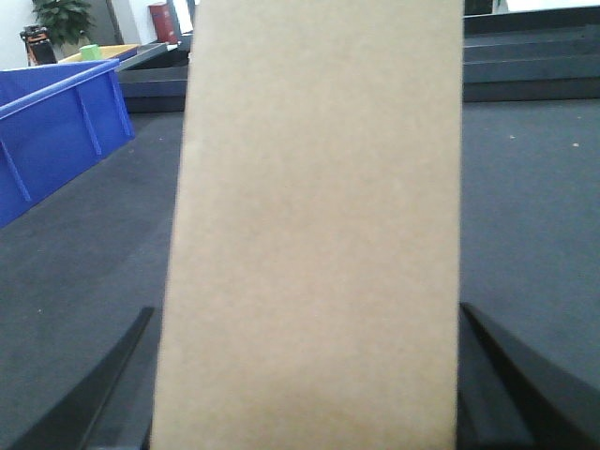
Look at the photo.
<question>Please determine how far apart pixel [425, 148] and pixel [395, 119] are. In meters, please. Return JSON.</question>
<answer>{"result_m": 0.008}</answer>
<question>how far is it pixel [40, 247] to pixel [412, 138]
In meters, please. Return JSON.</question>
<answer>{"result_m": 0.729}</answer>
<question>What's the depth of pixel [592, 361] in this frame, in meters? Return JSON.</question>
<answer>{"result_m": 0.378}</answer>
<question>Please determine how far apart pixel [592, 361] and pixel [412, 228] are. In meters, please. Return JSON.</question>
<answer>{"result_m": 0.385}</answer>
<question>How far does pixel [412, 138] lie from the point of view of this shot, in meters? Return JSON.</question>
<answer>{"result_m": 0.086}</answer>
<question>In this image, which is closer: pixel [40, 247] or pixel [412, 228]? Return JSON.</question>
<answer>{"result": "pixel [412, 228]"}</answer>
